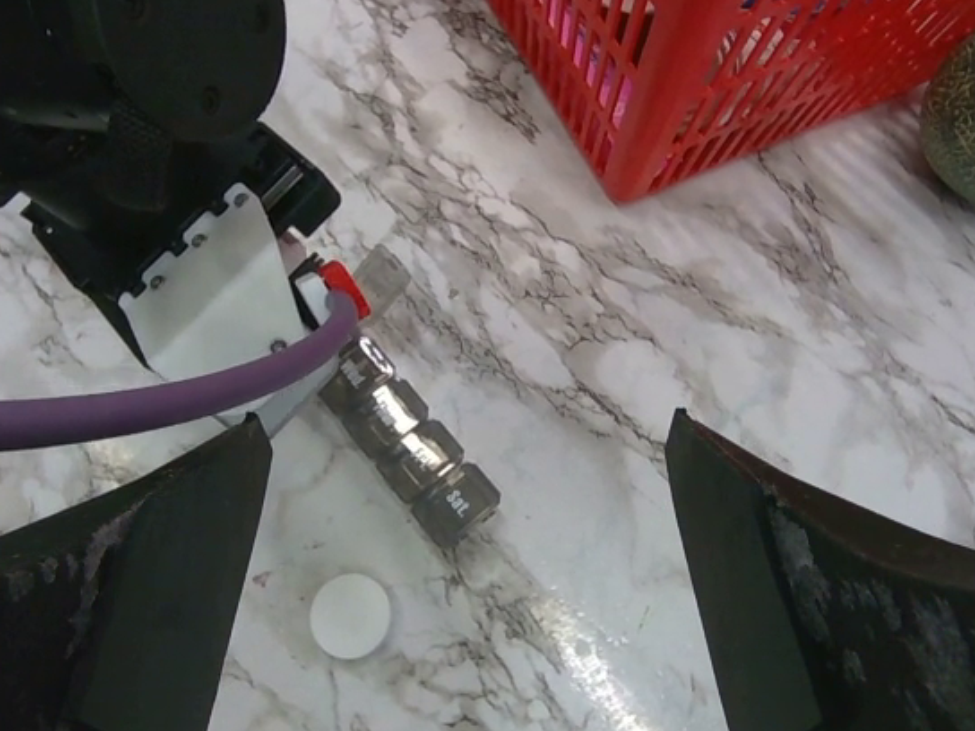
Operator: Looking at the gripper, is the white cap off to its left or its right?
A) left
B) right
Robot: A
